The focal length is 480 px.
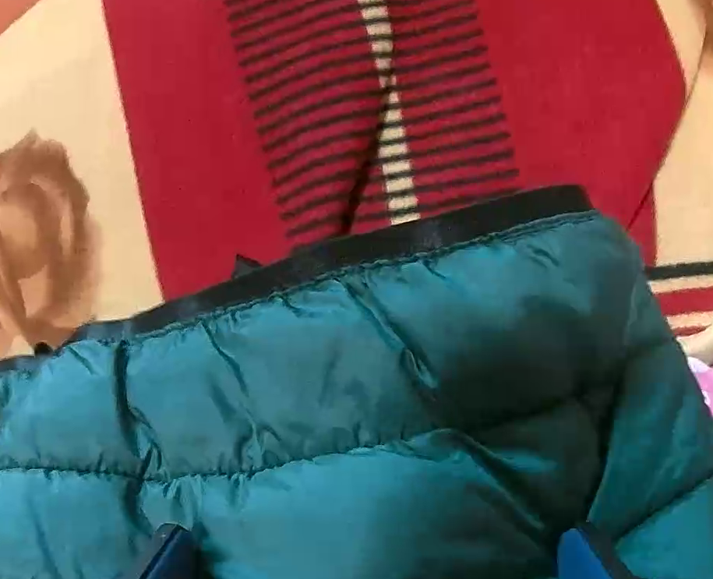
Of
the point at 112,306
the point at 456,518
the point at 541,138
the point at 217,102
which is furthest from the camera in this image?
the point at 112,306

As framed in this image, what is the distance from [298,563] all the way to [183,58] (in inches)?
8.69

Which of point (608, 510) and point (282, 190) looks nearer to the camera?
point (608, 510)

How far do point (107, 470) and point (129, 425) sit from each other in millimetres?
14

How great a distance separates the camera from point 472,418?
9.8 centimetres

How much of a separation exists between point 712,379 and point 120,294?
11.11 inches

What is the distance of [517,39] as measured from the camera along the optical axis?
17.8cm

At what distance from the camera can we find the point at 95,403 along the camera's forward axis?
0.386ft

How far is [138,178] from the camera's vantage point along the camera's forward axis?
0.222m

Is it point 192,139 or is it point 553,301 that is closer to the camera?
point 553,301

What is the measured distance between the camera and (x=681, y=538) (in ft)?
0.265

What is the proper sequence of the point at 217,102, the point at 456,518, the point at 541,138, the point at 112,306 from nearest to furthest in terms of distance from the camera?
the point at 456,518
the point at 541,138
the point at 217,102
the point at 112,306

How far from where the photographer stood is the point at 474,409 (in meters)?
0.098

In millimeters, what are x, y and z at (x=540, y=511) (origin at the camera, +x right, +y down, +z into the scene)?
(42, 48, 94)

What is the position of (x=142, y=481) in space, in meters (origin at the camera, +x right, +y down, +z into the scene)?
(-0.058, 0.048, 0.111)

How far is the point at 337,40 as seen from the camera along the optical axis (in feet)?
0.631

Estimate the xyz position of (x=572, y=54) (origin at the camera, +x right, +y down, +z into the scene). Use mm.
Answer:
(88, -105, 174)

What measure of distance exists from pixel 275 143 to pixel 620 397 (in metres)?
0.169

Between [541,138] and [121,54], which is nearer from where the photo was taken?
[541,138]

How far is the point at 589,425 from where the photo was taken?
9.9 centimetres

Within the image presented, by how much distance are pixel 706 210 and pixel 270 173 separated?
19.1 cm

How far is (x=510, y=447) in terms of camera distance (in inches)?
3.81

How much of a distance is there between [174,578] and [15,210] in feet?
0.853
